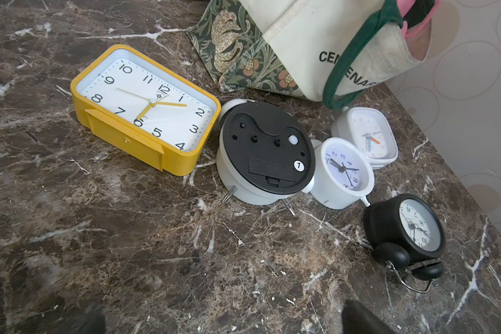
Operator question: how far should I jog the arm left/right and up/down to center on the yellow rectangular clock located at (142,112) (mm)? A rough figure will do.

Left 89 millimetres, then up 27 millimetres

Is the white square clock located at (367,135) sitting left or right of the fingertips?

Right

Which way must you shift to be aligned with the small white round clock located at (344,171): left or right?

Right

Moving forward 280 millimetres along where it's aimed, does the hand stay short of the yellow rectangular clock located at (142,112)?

Nope

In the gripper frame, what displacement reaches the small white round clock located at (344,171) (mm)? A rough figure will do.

Right 167 millimetres, then down 56 millimetres, then forward 239 millimetres

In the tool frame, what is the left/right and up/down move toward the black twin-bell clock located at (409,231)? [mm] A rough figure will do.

Right 234 millimetres, then down 105 millimetres

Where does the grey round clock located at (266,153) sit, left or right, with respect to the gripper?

Right

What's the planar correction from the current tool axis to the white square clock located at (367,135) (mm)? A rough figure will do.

Right 227 millimetres, then down 28 millimetres

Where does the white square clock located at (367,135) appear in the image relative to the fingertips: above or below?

Above

